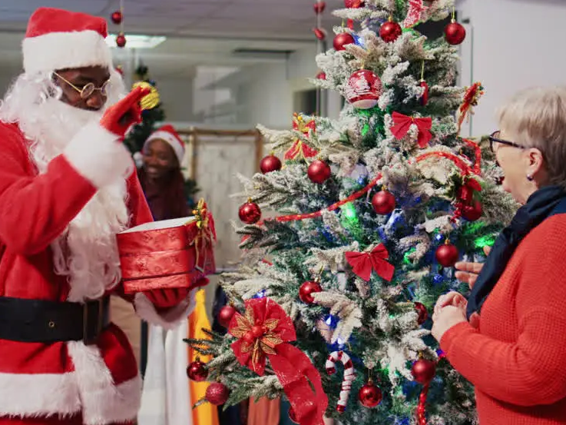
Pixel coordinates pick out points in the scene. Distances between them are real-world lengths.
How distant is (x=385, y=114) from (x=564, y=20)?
3.30 meters

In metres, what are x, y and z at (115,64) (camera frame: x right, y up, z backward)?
(-1.52, 1.33, -8.07)

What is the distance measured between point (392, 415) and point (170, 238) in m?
0.94

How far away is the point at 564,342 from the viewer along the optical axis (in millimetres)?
1525

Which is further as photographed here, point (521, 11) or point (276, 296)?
point (521, 11)

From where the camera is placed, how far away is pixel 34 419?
2.02m

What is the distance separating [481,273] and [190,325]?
1957 millimetres

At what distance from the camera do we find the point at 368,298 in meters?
2.54

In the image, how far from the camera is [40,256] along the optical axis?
2050 millimetres

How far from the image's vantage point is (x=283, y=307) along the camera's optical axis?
255 cm

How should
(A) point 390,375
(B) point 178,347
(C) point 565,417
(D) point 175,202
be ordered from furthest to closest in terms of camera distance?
(D) point 175,202
(B) point 178,347
(A) point 390,375
(C) point 565,417

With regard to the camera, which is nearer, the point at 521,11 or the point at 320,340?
the point at 320,340

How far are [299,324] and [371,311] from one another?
0.21 m

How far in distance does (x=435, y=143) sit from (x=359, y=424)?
2.83ft

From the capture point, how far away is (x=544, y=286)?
1558 millimetres

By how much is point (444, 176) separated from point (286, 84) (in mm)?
6146

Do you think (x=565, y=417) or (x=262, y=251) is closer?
(x=565, y=417)

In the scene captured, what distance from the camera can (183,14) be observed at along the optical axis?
6.89m

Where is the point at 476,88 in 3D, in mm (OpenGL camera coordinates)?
(572, 365, -2650)

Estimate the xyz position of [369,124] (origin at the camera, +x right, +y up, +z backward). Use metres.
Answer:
(0.26, 0.26, -2.64)

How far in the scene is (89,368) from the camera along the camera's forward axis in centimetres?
206

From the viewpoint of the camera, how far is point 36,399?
200 cm

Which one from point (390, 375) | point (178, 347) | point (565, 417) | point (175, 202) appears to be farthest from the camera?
point (175, 202)
